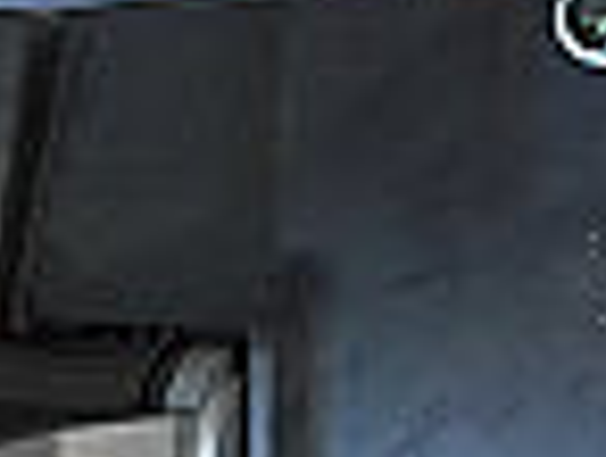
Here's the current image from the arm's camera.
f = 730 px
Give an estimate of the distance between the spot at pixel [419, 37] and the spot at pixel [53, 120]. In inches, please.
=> Around 10.1 inches
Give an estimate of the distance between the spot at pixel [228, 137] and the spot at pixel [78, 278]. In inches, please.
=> Around 5.4 inches
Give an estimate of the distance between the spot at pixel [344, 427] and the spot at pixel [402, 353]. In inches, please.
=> Around 2.0 inches
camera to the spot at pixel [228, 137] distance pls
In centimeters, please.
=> Around 48.2 centimeters
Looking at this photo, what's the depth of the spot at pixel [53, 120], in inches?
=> Around 20.0 inches
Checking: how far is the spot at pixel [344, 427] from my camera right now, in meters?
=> Around 0.387 meters
